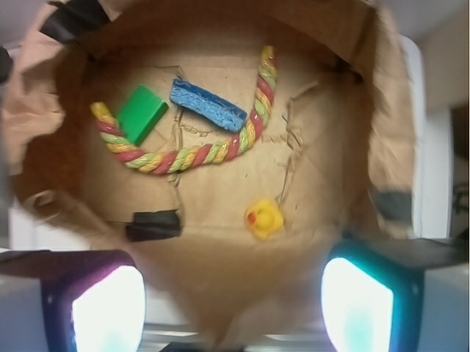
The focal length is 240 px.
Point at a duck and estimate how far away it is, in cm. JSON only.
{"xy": [263, 216], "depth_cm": 20.9}
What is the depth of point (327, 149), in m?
0.226
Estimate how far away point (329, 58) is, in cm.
21.8
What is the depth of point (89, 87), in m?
0.222
